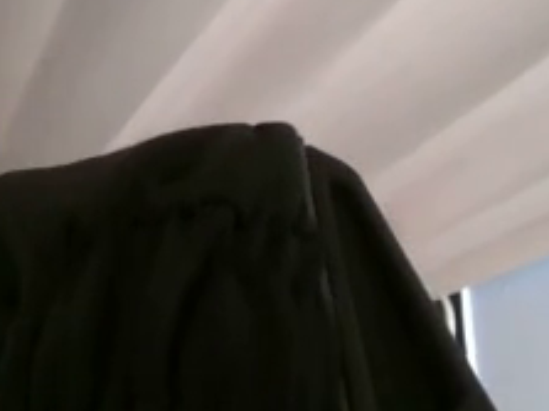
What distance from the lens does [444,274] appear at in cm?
148.0

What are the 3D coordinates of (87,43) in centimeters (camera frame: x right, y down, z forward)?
(-21.0, -18.4, 89.5)

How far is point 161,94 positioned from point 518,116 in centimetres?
42.7

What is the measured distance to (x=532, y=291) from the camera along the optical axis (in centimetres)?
140.4

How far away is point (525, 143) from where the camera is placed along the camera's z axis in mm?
1043

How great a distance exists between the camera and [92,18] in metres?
0.86

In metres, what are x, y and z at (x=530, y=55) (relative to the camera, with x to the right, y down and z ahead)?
(0.273, -0.160, 0.873)

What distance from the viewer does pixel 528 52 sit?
2.853ft

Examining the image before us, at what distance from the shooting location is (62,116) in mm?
1018

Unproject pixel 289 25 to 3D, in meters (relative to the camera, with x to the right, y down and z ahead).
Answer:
(0.017, -0.191, 0.857)

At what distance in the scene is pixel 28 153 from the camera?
1137mm

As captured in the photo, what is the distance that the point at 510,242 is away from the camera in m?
1.34

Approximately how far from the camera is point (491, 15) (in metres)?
0.82

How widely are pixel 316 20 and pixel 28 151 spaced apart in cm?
50.6

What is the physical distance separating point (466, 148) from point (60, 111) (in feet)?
1.72
